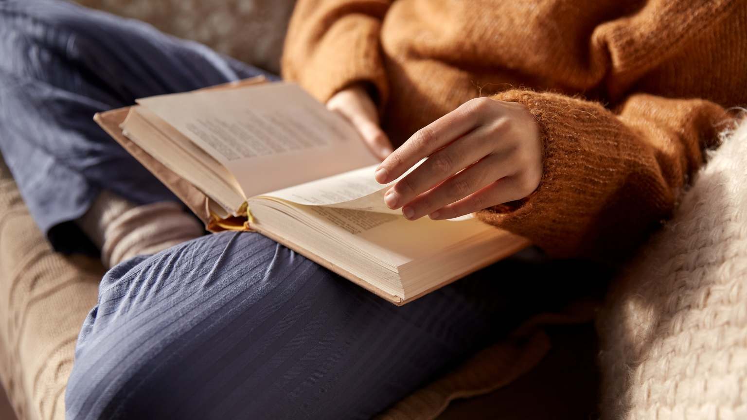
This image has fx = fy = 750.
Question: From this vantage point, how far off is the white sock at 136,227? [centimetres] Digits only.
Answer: 67.2

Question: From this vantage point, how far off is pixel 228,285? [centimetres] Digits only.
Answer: 50.6

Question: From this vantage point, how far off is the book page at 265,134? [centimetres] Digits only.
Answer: 62.2

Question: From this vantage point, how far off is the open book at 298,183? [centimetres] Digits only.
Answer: 58.9

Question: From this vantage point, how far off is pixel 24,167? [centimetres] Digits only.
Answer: 74.7

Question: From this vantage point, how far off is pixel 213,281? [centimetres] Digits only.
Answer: 50.9

